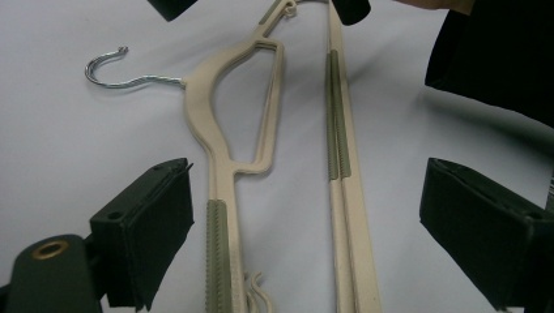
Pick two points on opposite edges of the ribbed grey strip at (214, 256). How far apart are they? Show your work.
Actual size ≈ 1.1 cm
Endpoints: (207, 256), (228, 256)
Apparent size = 228 − 207 = 21 px
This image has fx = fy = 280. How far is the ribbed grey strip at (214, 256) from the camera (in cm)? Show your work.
Depth = focal length × actual size ÷ apparent size = 280 × 1.1 ÷ 21 = 14.7 cm
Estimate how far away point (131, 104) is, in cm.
21.0
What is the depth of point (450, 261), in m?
0.160
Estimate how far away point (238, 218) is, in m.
0.163
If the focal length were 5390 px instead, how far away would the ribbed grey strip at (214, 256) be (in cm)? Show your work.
Depth = focal length × actual size ÷ apparent size = 5390 × 1.1 ÷ 21 = 282.3 cm
